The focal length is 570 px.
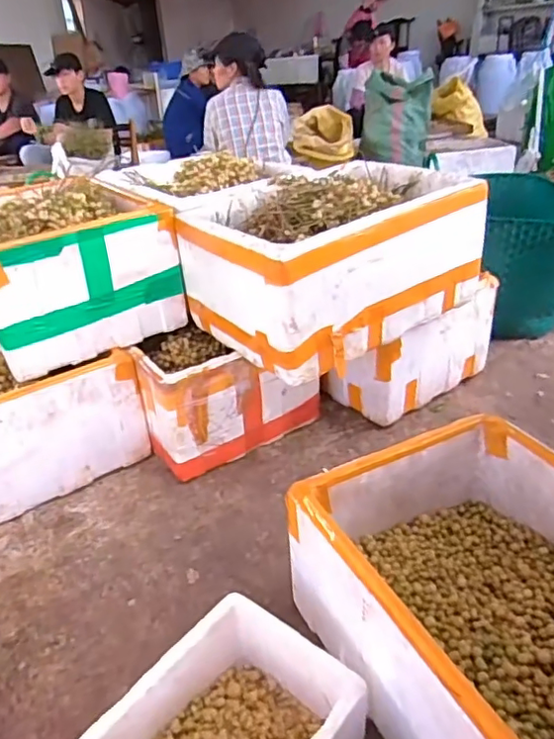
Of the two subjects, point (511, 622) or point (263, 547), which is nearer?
point (511, 622)

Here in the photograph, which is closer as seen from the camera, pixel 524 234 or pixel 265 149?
pixel 524 234

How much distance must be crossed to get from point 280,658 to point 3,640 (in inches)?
20.20

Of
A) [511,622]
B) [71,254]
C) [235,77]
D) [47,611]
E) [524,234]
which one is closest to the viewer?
[511,622]

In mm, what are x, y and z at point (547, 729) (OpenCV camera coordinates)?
(314, 419, 673)

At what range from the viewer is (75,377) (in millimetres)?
1228

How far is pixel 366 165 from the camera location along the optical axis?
144.7 centimetres

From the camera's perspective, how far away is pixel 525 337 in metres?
1.85

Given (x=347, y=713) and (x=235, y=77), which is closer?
(x=347, y=713)

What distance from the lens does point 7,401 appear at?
3.774ft

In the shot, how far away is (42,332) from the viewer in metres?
1.20

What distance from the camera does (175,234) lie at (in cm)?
128.1

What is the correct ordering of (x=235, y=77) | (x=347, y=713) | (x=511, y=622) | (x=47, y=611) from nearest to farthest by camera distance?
(x=347, y=713)
(x=511, y=622)
(x=47, y=611)
(x=235, y=77)

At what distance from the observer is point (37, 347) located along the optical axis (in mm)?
1214

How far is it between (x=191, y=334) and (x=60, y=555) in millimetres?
591

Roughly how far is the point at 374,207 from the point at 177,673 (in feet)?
3.11

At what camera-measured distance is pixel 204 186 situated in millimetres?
1490

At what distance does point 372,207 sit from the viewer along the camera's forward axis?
3.969 ft

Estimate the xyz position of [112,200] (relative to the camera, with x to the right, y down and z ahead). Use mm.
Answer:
(-423, -433, 1442)

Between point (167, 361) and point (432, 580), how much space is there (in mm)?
745

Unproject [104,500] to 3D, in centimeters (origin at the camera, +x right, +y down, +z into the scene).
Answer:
(-40.1, 30.3, 129.7)

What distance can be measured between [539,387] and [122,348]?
3.751ft

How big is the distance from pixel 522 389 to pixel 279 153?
4.681 ft
